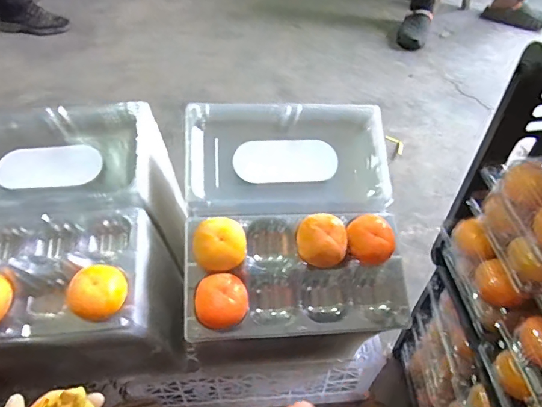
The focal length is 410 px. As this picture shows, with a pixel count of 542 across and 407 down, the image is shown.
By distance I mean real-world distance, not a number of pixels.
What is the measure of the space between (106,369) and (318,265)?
0.41 meters

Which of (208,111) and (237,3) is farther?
(237,3)

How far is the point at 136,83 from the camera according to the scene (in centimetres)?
171.1

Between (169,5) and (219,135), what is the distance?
196.0 cm

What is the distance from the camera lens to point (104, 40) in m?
1.90

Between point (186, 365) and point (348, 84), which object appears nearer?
point (186, 365)

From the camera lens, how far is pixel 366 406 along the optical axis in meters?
0.82

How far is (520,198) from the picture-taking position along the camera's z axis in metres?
0.44

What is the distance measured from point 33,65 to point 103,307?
1688 millimetres

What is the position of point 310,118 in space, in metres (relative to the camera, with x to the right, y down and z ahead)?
(0.054, -0.118, 0.574)

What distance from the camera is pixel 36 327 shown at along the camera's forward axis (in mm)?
432

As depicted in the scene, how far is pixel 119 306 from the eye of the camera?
1.410 ft

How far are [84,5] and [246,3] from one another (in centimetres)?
85.5

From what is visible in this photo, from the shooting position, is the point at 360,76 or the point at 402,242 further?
the point at 360,76

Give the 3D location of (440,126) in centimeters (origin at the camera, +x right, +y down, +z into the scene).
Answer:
(62.2, -28.4, 151.9)

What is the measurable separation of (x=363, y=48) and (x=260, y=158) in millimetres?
1611

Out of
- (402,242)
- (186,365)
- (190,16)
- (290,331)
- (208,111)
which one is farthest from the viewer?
(190,16)

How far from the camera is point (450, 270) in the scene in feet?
1.89

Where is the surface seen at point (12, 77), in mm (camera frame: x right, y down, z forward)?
(-1061, -516, 1697)

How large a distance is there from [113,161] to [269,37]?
1658 millimetres

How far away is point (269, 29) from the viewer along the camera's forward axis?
6.842 ft

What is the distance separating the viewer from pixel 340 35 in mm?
2063

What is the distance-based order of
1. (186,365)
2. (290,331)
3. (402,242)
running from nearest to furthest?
(290,331) → (186,365) → (402,242)
